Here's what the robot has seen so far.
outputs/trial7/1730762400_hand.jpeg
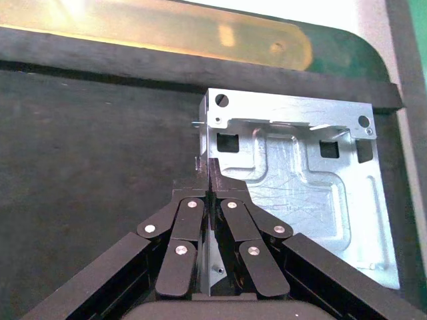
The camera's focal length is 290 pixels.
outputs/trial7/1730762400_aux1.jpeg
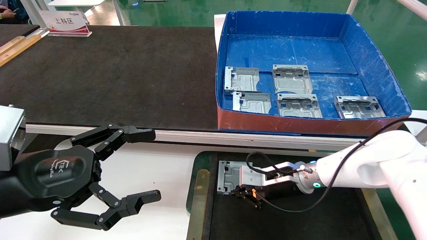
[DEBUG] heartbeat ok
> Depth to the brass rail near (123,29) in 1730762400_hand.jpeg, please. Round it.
roughly 18 centimeters
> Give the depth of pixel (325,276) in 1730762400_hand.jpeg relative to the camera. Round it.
roughly 8 centimeters
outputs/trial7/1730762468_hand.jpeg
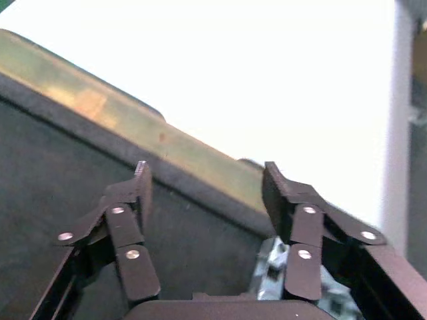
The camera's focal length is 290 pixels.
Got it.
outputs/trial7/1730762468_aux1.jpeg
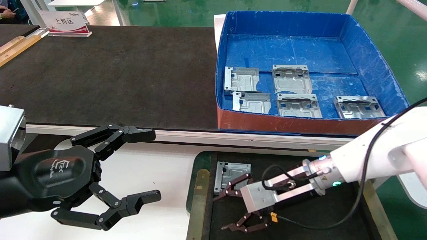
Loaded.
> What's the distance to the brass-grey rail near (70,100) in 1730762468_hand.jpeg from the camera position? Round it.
roughly 26 centimeters
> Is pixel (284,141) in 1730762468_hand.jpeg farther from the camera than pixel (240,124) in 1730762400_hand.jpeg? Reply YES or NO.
YES
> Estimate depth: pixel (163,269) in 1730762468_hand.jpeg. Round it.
roughly 23 centimeters
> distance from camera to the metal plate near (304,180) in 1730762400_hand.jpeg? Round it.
roughly 18 centimeters
